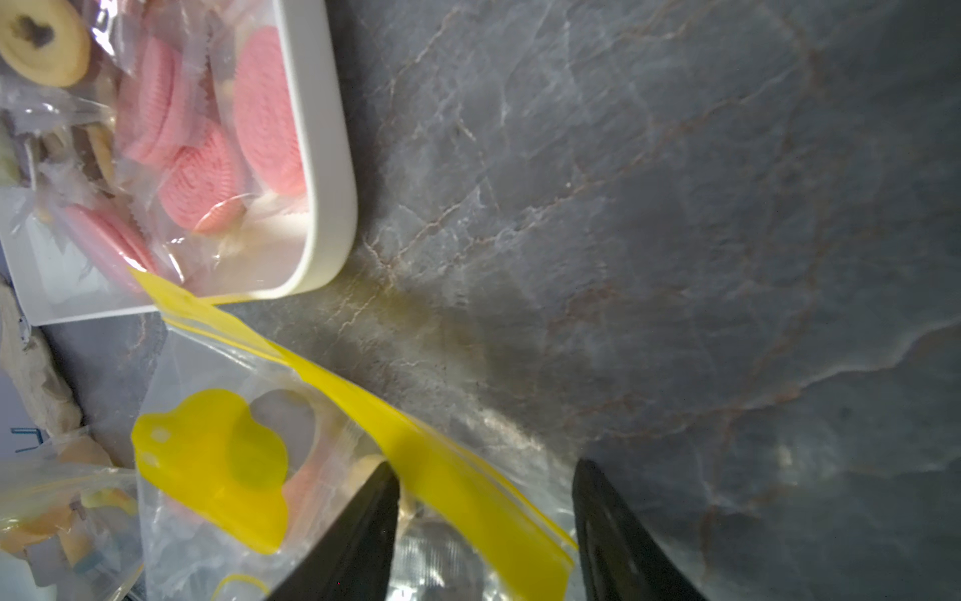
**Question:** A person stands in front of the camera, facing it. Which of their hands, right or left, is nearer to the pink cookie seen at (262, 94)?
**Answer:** right

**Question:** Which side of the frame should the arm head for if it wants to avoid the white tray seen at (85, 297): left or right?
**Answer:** right

